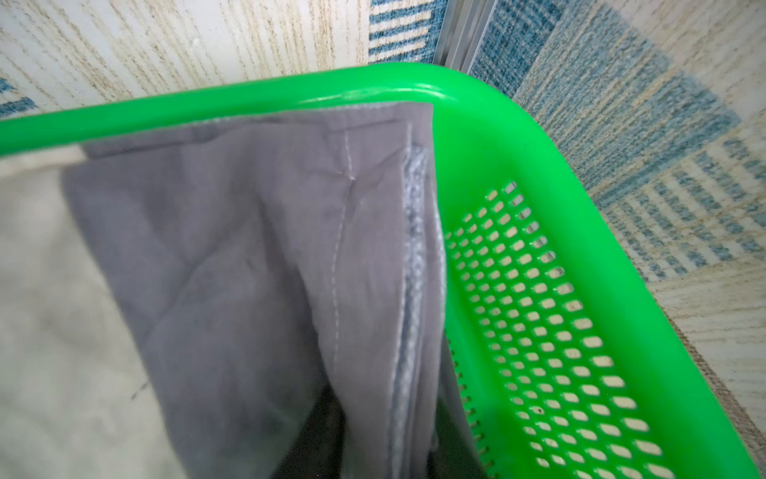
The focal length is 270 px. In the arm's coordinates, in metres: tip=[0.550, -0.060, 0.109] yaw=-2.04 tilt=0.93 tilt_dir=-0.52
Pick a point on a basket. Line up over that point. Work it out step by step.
Basket: at (589, 400)
Where the gripper would land: (380, 391)
Offset right in the picture ~ 0.094 m
Offset up in the picture ~ -0.003 m
Picture right, in the arm's axes = (cos(yaw), sin(yaw)) = (cos(-2.04), sin(-2.04)) = (-0.452, -0.892)
Picture up, in the arm's axes = (-sin(yaw), cos(yaw)) = (0.892, -0.452)
Move = offset right * picture right + offset up * picture up = 0.094 * (-0.452, -0.892) + (-0.003) * (0.892, -0.452) = (-0.045, -0.082) m
New position = tip + move = (0.550, -0.060) + (-0.045, -0.082) = (0.505, -0.142) m
Distance to move = sqrt((-0.045)**2 + (-0.082)**2) = 0.094 m
Lined up to begin with (within 0.02 m)? 0.094 >= 0.02, so no
